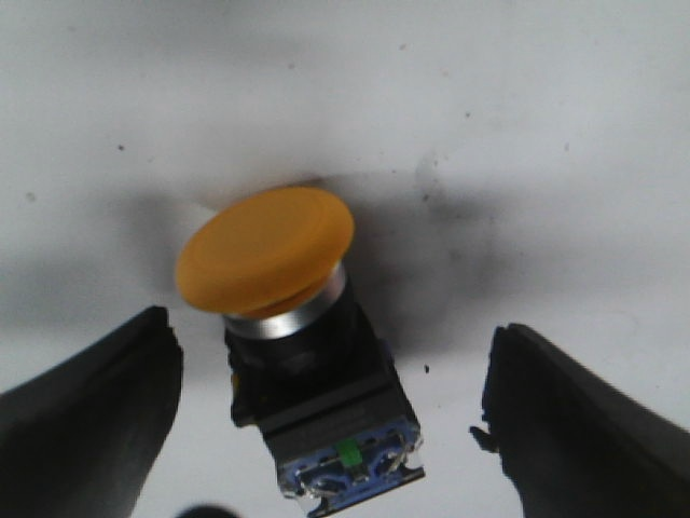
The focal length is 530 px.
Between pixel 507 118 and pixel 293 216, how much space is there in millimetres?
58

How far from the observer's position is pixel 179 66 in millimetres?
110

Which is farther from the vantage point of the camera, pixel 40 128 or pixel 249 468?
pixel 249 468

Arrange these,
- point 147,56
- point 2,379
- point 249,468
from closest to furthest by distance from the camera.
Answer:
point 147,56
point 2,379
point 249,468

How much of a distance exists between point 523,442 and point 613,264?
3.12 inches

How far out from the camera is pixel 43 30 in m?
0.103

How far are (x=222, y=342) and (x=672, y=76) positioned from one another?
0.436 ft

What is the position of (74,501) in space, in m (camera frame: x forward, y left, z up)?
(0.076, 0.039, -0.038)

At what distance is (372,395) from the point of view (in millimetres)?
121

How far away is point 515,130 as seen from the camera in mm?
131

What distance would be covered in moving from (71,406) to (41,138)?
0.063m

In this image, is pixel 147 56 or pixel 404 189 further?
pixel 404 189

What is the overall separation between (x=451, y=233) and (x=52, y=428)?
0.100 metres

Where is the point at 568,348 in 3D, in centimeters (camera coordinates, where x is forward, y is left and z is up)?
(16.5, -6.9, -3.5)

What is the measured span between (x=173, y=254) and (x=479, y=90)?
0.082m

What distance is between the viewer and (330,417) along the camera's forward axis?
0.120m

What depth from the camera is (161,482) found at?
155 millimetres

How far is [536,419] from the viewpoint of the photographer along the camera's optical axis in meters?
0.093

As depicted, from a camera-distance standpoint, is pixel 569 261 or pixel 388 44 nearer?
pixel 388 44

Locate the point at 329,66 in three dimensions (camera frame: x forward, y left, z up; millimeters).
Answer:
(116, 4, 37)

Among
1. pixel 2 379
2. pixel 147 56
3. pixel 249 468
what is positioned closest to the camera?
pixel 147 56

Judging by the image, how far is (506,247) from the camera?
0.475 feet

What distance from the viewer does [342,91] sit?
4.69 inches
